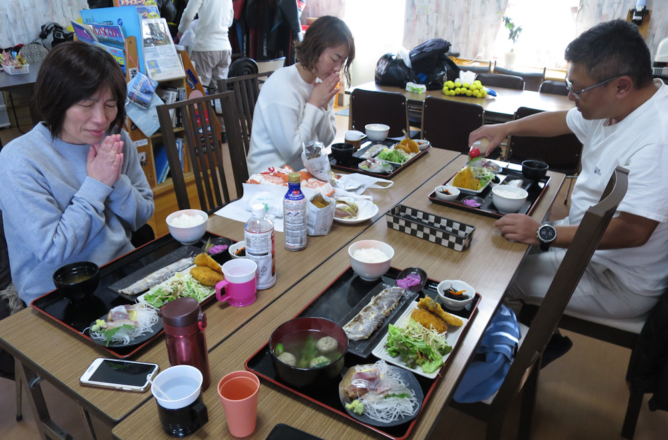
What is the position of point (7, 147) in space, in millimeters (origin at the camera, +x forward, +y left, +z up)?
(1251, 907, 201)

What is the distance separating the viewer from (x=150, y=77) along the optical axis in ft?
8.84

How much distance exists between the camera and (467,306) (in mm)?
1108

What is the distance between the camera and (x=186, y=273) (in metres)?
1.18

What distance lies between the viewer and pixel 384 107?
3.12 m

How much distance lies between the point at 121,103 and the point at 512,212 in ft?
4.46

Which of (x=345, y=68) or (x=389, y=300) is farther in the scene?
(x=345, y=68)

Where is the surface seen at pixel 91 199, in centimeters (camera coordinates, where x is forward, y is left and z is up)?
(129, 69, 6)

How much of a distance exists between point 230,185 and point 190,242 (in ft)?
7.72

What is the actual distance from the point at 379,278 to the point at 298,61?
1.24 m

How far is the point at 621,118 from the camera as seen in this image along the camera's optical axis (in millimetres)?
1542

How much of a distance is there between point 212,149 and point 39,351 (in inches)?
41.1

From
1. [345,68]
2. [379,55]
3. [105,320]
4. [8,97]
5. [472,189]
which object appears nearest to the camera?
[105,320]

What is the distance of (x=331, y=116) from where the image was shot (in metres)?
2.27

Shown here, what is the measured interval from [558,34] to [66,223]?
17.6ft

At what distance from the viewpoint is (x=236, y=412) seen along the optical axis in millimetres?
739

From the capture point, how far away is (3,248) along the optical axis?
1.39 m

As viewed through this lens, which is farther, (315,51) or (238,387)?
(315,51)

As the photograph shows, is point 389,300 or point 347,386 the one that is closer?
point 347,386

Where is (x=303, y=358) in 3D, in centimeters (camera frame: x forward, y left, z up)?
(90, 6, -28)

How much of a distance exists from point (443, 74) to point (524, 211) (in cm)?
243

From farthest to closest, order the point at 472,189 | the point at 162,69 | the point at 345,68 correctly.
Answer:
the point at 162,69 → the point at 345,68 → the point at 472,189

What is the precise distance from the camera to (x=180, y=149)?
10.00 feet
